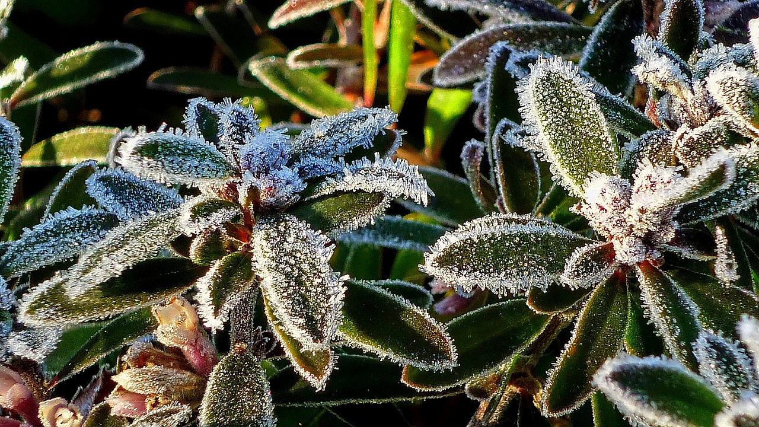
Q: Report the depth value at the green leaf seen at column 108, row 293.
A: 20.1 centimetres
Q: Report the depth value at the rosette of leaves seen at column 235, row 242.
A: 20.9 centimetres
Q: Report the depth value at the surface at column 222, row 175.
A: 19.7 centimetres
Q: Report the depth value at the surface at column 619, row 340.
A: 20.8 centimetres
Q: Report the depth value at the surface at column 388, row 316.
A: 21.2 centimetres
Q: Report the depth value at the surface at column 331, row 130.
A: 20.8 centimetres
